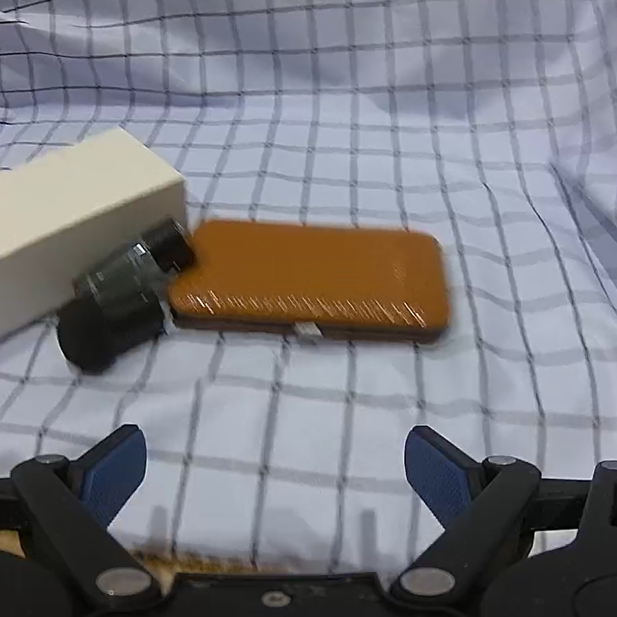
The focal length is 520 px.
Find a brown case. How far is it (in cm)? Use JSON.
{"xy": [271, 277], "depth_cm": 27.4}
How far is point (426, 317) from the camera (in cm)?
25.3
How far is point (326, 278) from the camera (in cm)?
27.2
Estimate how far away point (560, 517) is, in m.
0.080
